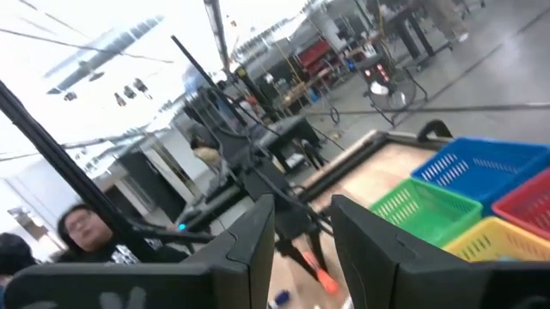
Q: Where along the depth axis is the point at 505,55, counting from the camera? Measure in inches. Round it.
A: approx. 114 in
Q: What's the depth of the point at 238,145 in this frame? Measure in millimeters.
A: approx. 534 mm
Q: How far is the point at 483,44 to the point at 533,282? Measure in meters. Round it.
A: approx. 4.64 m
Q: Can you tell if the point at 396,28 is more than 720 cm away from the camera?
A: no
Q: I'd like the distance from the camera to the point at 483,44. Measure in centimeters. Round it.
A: approx. 356 cm
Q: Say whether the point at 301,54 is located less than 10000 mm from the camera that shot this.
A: yes
